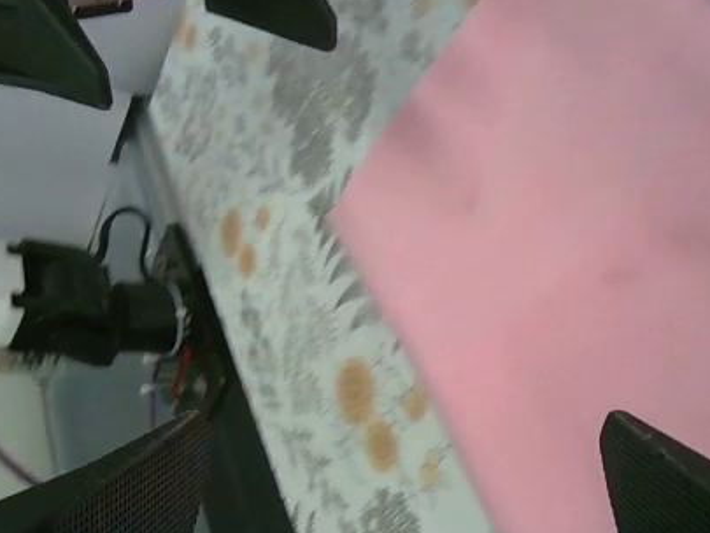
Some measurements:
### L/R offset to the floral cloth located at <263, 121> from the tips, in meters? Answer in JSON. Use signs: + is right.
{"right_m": -0.112}

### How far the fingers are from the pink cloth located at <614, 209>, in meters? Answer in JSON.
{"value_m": 0.172}

